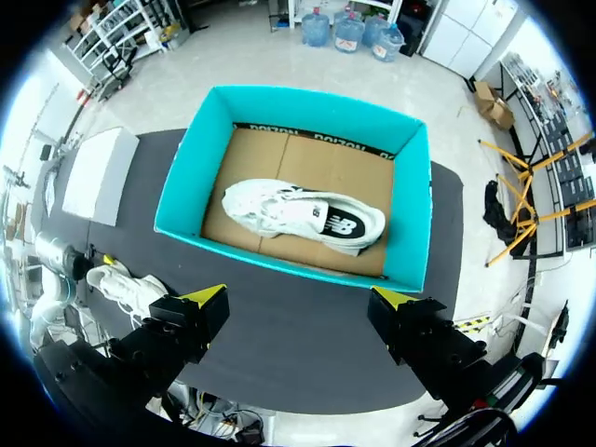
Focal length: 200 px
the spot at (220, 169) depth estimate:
414mm
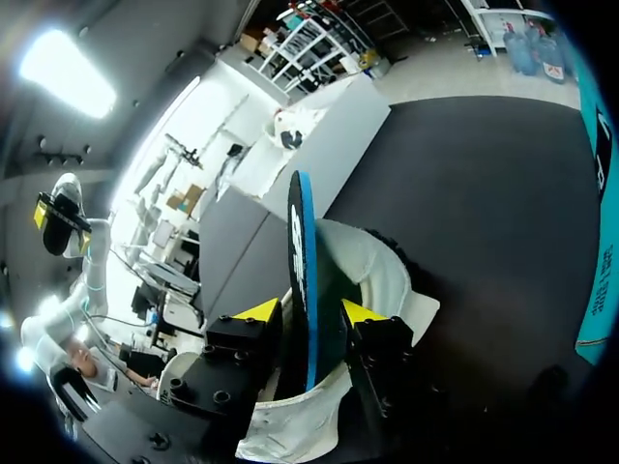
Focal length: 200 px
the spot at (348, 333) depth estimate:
88mm
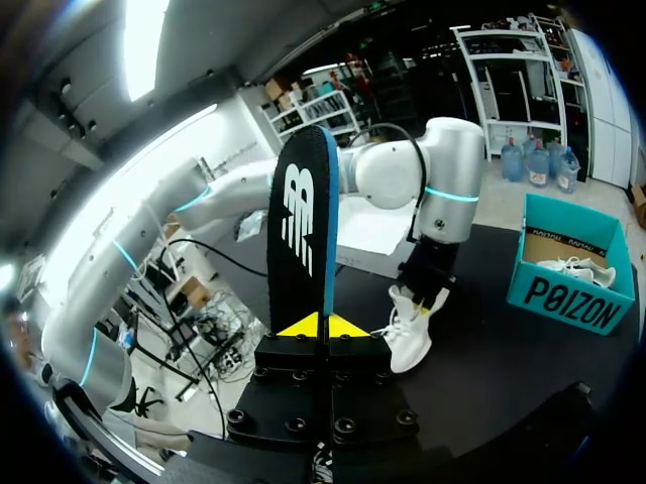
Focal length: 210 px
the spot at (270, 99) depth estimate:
4457mm
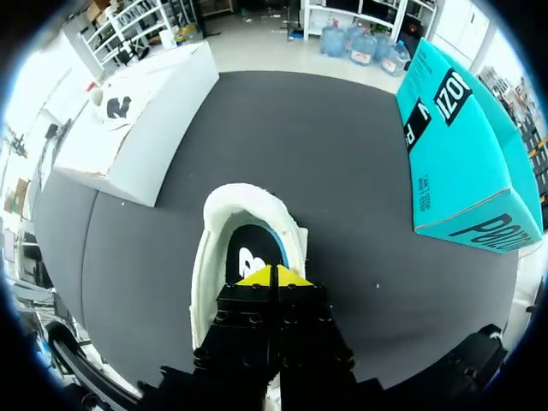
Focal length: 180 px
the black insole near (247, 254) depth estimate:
132mm
